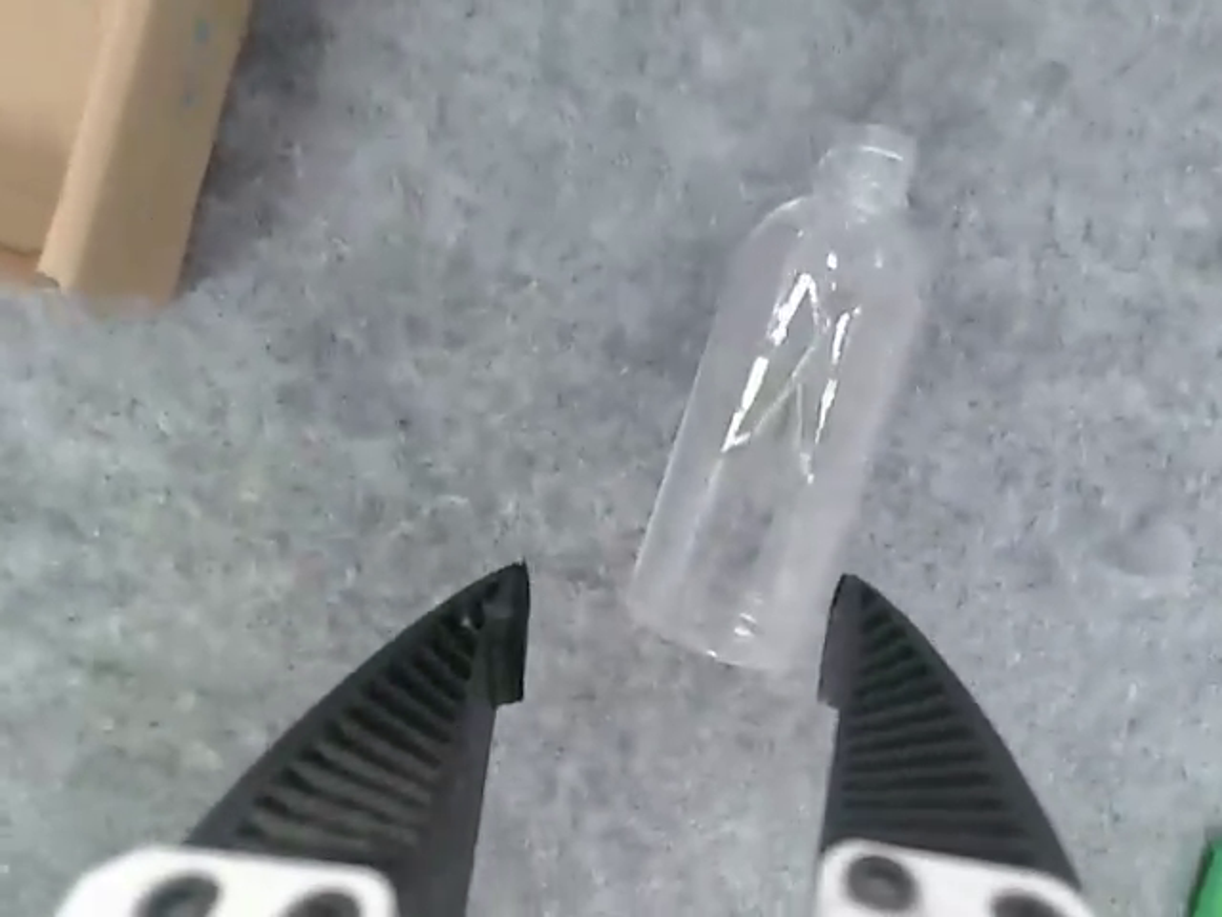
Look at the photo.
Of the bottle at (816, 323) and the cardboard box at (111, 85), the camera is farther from the bottle.
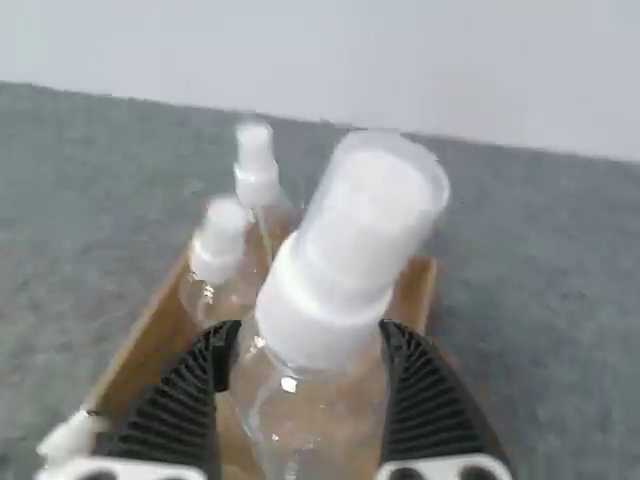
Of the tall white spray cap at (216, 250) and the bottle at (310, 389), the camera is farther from the tall white spray cap.
